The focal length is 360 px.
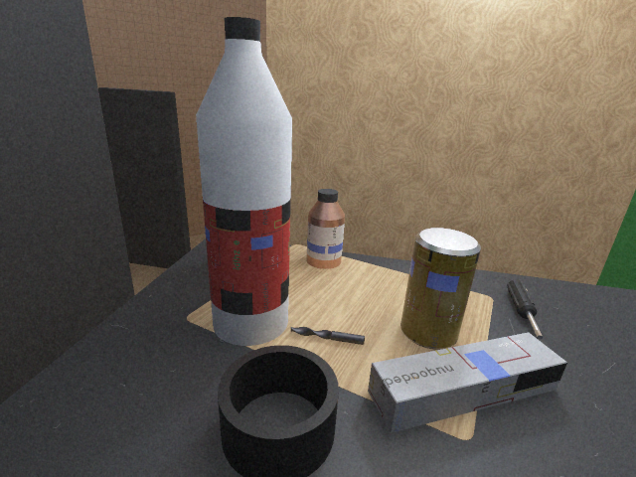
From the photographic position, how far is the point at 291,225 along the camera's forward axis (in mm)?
1021

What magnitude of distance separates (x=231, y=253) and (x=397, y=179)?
0.652 m

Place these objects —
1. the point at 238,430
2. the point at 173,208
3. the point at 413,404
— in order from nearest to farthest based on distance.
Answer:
the point at 238,430, the point at 413,404, the point at 173,208

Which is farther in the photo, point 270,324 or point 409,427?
point 270,324

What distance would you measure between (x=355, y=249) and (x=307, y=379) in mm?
705

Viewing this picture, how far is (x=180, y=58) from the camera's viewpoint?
7.529 feet

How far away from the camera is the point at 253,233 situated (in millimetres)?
343

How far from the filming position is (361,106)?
866 mm

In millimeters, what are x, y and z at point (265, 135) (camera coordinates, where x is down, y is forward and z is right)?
(-88, 312, -45)

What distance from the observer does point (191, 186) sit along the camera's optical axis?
2.624 meters

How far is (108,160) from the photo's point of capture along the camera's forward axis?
0.651m

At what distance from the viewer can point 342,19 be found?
0.804 metres

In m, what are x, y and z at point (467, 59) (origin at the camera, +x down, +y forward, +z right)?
(-0.388, 0.786, 0.323)

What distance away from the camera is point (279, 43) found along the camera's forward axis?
847 mm

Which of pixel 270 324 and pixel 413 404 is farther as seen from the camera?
pixel 270 324

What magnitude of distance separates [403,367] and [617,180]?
2.669 feet

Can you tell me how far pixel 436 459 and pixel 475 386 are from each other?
0.226ft
